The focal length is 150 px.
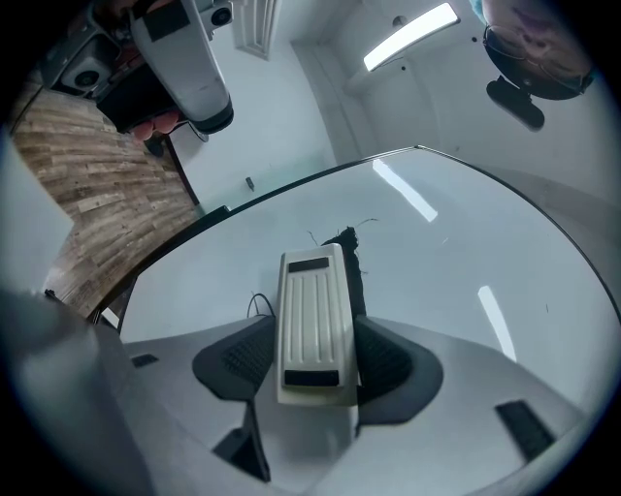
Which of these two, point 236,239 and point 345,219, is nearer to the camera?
point 345,219

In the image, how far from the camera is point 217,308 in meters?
0.14

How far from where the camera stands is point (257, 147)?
1.79 metres

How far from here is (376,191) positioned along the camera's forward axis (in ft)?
0.70

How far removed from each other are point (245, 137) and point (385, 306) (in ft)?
8.07

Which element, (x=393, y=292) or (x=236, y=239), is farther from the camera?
(x=236, y=239)

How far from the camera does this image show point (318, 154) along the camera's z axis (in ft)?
6.87

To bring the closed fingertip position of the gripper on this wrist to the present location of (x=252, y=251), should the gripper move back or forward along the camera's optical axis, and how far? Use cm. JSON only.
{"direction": "forward", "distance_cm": 7.8}

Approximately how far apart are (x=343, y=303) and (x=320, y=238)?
0.10 metres

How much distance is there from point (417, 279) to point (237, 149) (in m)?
2.45

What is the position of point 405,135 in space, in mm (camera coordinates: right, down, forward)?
(1302, -1607, 1566)

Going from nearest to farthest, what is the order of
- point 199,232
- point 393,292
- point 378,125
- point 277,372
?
point 277,372 → point 393,292 → point 199,232 → point 378,125

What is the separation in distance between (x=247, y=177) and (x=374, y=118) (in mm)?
2223

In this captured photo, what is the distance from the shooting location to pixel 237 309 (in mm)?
134

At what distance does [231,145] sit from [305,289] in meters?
2.44

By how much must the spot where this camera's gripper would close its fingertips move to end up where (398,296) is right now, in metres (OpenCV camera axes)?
(0.078, -0.012, 0.002)

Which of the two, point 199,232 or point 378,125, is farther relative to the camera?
point 378,125

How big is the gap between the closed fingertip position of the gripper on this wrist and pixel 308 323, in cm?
2.4

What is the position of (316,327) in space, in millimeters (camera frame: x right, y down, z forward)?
(2, 48, 82)

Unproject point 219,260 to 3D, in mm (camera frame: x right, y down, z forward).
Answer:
(-134, 17, 190)

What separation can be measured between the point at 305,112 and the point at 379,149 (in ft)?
4.52

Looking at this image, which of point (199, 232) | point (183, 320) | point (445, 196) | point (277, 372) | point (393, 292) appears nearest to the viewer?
point (277, 372)

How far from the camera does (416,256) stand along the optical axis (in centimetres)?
12.8

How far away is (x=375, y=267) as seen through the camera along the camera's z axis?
5.20 inches

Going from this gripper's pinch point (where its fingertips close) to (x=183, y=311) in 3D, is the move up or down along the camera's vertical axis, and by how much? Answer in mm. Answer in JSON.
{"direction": "down", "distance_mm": 28}

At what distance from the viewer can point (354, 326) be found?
8.2 cm

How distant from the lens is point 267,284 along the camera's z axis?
5.77 inches
